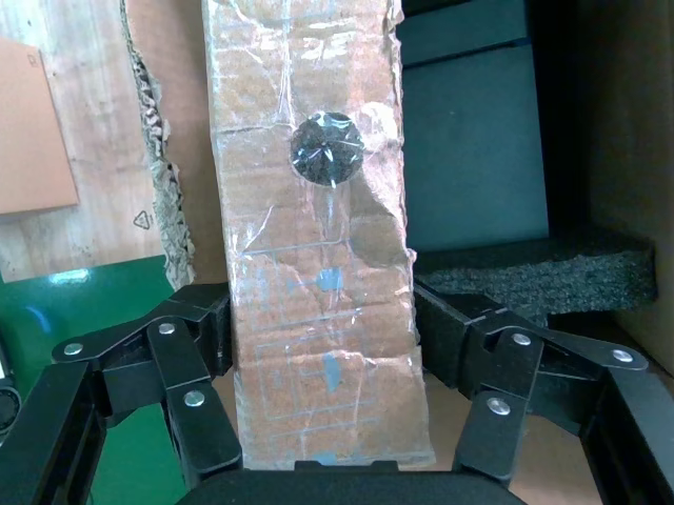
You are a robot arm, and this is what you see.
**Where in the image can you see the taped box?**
[318, 210]

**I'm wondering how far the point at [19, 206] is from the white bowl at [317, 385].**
I'd need a view that shows the white bowl, and this one doesn't.

